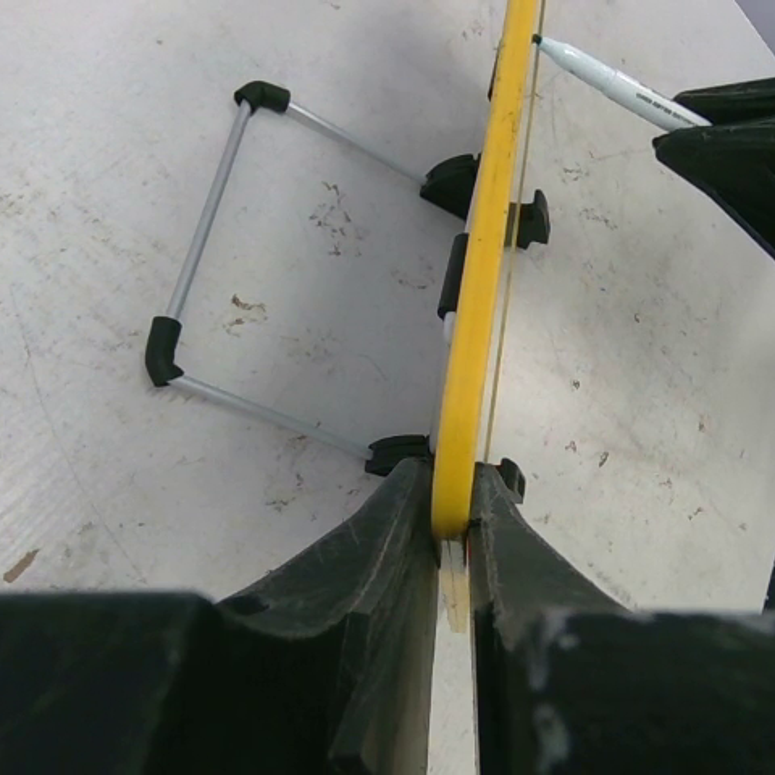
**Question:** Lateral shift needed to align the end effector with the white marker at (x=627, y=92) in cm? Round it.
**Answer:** 6 cm right

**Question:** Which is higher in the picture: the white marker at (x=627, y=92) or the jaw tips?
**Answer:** The white marker at (x=627, y=92)

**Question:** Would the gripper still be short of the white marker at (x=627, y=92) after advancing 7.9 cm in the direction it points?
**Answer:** Yep

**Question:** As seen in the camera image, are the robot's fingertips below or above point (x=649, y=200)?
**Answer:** Below

